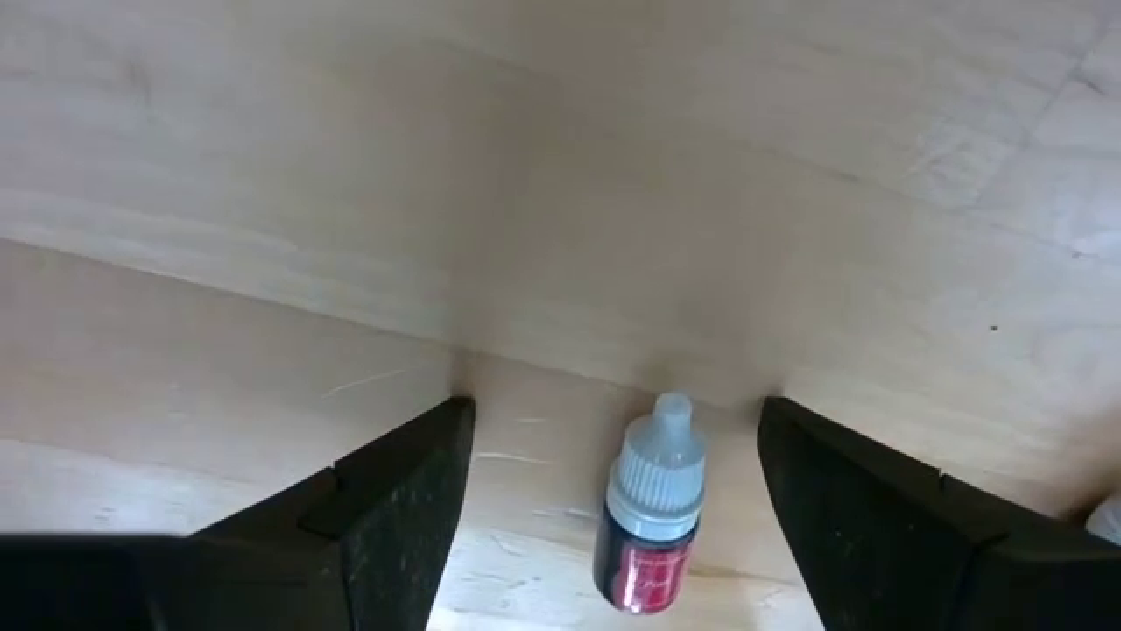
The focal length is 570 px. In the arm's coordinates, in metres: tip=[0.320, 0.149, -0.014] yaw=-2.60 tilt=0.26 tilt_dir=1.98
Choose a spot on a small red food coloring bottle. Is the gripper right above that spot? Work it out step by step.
Small red food coloring bottle: pixel (648, 533)
Where the gripper would land: (618, 420)
Gap right in the image: about 0.005 m
Gap up in the image: about -0.008 m
Image right, in the arm's axes = (cos(yaw), sin(yaw)) = (cos(-2.60), sin(-2.60)) = (-0.857, -0.516)
Image up, in the arm's axes = (-sin(yaw), cos(yaw)) = (0.516, -0.857)
Move = gap right * image right + gap up * image up = 0.005 * (-0.857, -0.516) + (-0.008) * (0.516, -0.857) = (-0.008, 0.004) m
Target = tip + move = (0.320, 0.149) + (-0.008, 0.004) = (0.312, 0.153) m
Length of the move = sqrt((-0.008)^2 + 0.004^2) = 0.009 m
Lined up (within 0.02 m)? 0.009 < 0.02, so yes
